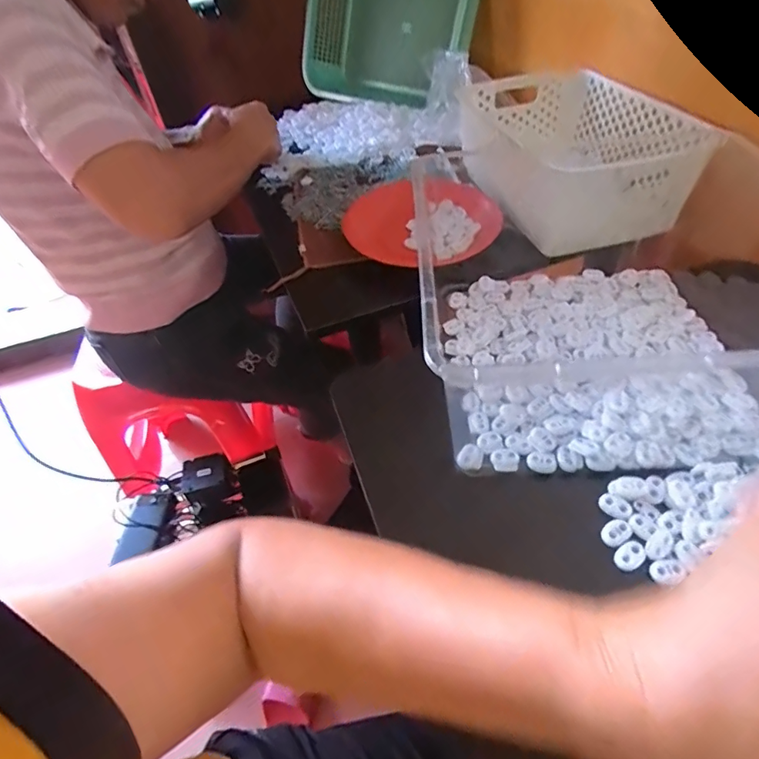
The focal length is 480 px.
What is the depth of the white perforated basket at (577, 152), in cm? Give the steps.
Edge pixels: (461, 142), (723, 142)
Real size: about 34.3 cm
Size in pixels = 723 - 461 = 262 px
Depth = focal length * real size / size in pixels = 480 * 34.3 / 262 = 62.8 cm
